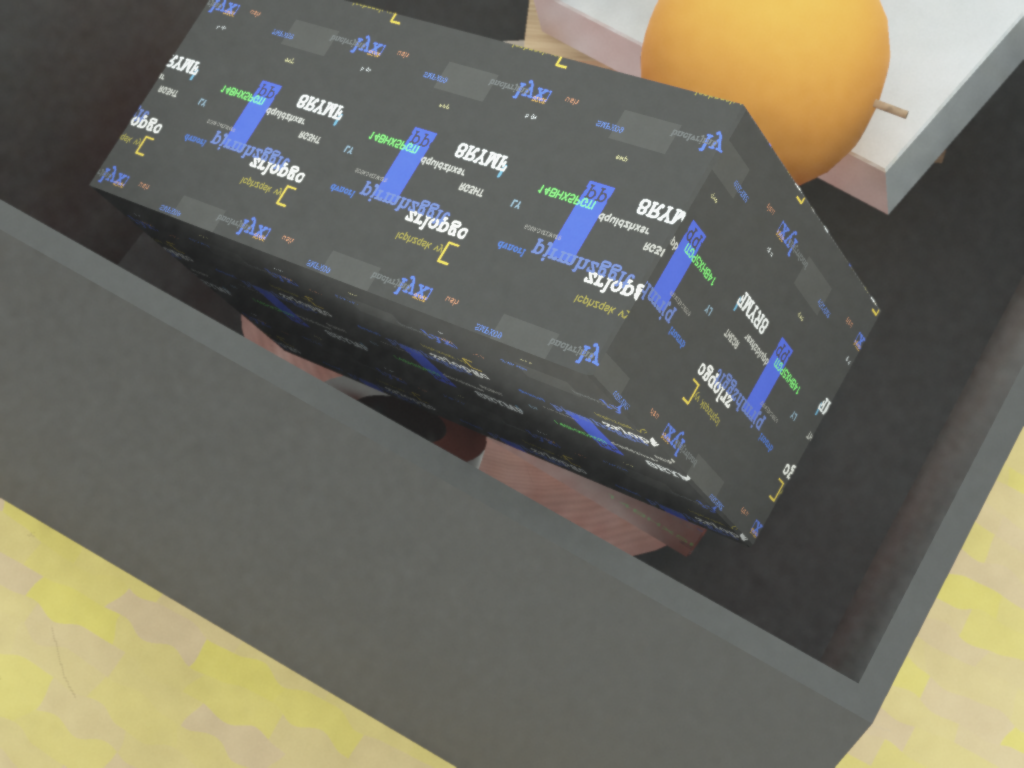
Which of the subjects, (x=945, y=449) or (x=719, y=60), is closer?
(x=719, y=60)

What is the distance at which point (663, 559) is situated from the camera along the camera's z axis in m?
0.706

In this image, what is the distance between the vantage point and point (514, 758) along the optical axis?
0.628 m

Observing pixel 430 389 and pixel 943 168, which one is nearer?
pixel 430 389

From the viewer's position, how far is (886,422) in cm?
73.6

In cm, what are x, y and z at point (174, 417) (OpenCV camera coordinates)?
(-8.9, 0.9, 53.9)

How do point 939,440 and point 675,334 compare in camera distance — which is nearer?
point 675,334

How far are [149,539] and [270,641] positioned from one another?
5.5 centimetres

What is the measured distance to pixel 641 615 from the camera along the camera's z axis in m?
0.480

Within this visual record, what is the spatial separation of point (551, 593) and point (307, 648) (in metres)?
0.172

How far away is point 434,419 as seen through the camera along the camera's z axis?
26.99 inches

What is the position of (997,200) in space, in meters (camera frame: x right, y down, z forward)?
(0.186, -0.070, 0.781)

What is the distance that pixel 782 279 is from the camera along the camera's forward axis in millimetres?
480

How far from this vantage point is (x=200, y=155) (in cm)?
52.3

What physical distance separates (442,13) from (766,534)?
0.244m

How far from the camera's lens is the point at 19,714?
66.8 cm

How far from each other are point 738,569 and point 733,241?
0.267 metres
